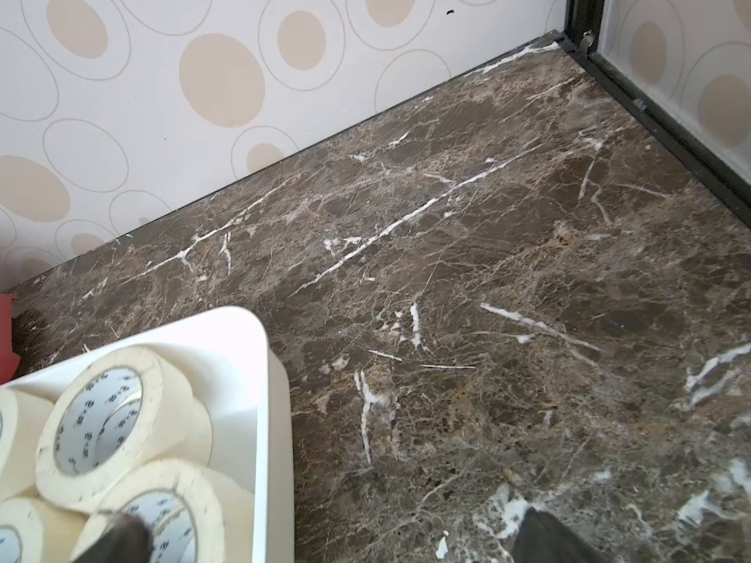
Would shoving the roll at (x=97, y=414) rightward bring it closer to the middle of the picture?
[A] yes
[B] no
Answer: [A] yes
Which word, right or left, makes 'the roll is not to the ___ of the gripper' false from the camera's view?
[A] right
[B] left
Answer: [B] left
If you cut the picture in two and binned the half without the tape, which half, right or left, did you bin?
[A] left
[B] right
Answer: [B] right
